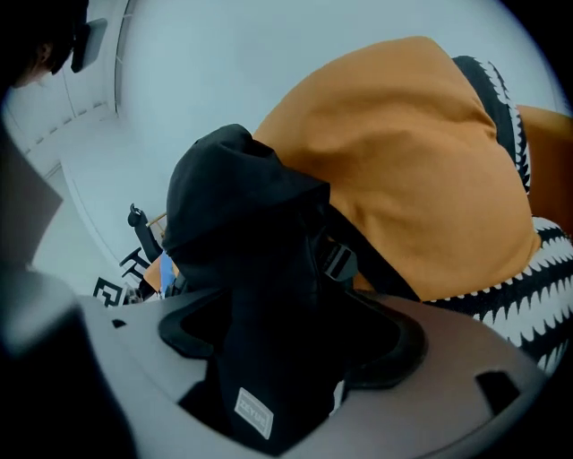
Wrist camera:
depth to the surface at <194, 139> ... 58.4 centimetres
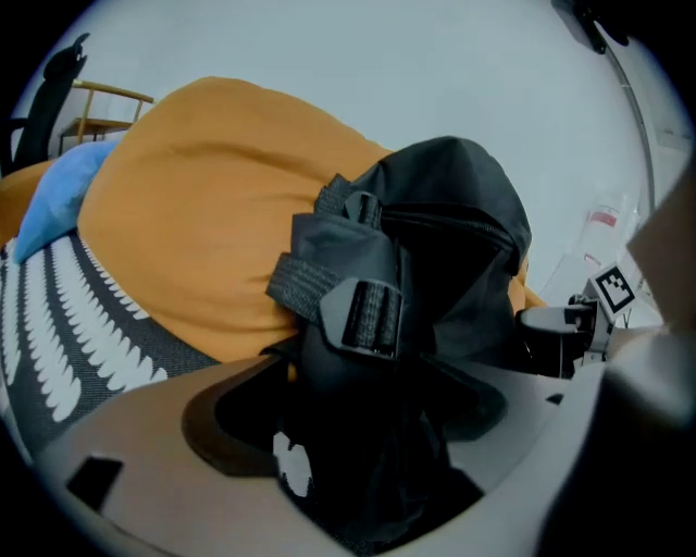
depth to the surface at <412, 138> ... 36.7 centimetres
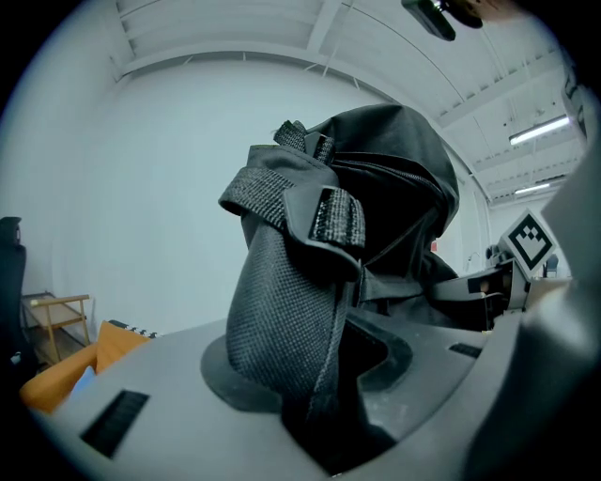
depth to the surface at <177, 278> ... 49.7 centimetres
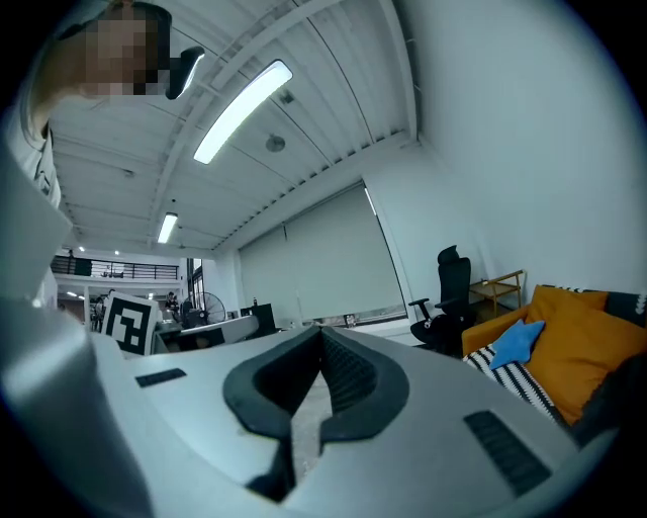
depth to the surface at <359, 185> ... 222.3 centimetres
